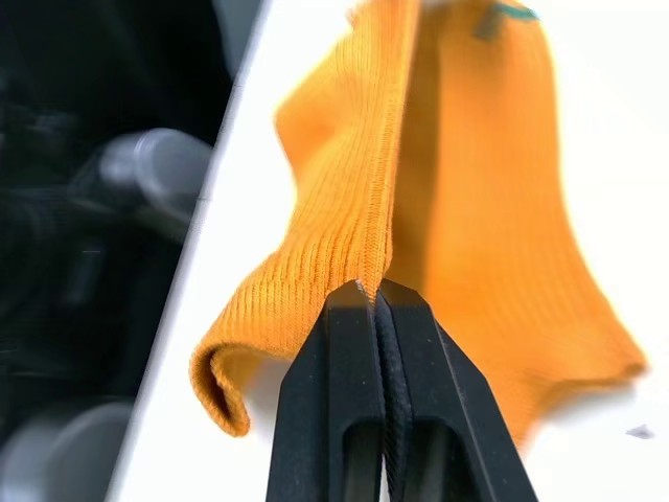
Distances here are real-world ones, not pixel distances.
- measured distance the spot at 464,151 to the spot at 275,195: 0.081 metres
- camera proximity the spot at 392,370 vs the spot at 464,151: the spot at 392,370
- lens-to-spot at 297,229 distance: 0.123 metres
